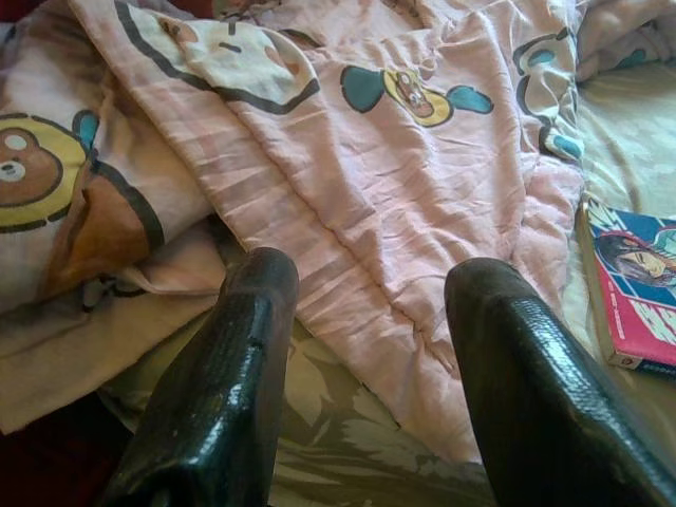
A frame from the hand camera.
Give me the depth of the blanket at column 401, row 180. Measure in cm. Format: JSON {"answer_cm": 34.9}
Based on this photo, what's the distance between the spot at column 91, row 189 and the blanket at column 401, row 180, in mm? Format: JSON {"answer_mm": 222}
